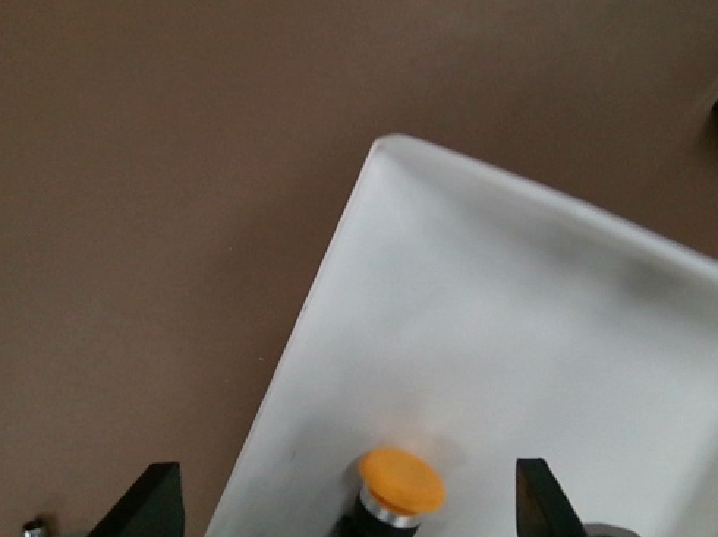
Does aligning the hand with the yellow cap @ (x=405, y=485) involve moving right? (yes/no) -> Yes
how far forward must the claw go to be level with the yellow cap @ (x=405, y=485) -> 9.9 cm
